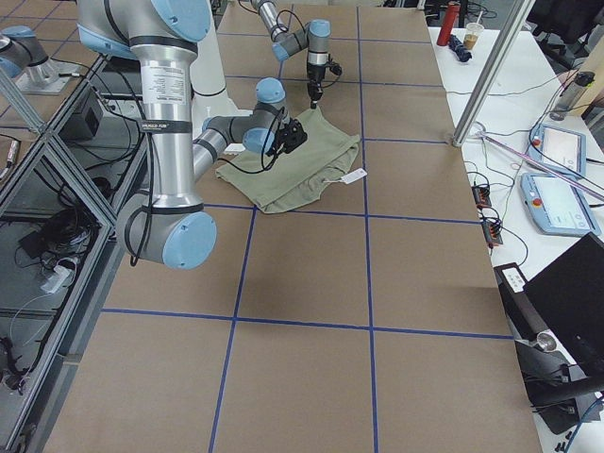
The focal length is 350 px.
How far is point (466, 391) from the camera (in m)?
0.91
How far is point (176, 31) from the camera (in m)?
0.58
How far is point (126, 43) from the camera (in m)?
0.65
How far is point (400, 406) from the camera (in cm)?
89.2
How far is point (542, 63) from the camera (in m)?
1.98
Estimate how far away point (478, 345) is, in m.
0.98
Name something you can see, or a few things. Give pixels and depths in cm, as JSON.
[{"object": "aluminium frame post", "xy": [515, 21], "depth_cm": 102.7}, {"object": "iced coffee cup", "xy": [474, 30], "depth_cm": 200.7}, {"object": "clear bottle black lid", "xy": [571, 92], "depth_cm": 162.5}, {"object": "red water bottle", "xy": [450, 17], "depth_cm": 194.5}, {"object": "aluminium frame rail", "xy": [45, 131], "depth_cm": 154.3}, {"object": "dark folded umbrella", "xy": [455, 43], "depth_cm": 203.8}]
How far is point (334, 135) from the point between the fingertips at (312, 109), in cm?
16.1
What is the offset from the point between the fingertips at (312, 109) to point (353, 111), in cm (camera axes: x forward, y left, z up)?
5.2, -18.5, 0.4
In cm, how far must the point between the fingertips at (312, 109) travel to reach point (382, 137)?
32.6
